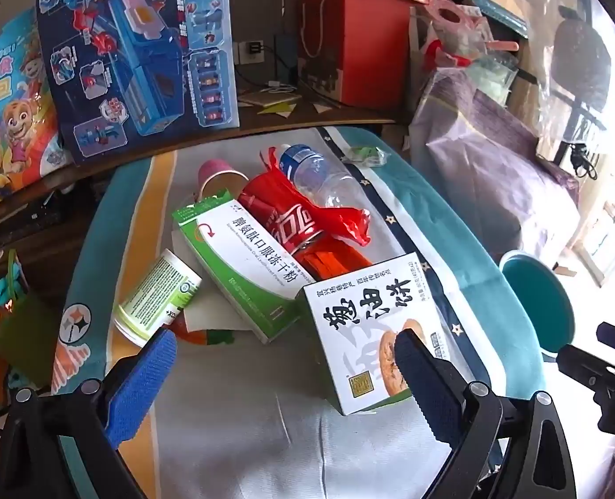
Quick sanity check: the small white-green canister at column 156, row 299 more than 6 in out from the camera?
Yes.
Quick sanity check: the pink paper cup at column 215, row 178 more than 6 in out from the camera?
Yes.
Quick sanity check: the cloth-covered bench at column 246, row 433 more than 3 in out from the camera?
Yes.
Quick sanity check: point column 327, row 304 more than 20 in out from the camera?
No.
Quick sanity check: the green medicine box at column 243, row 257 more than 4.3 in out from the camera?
Yes.
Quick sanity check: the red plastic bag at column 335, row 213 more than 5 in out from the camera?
Yes.
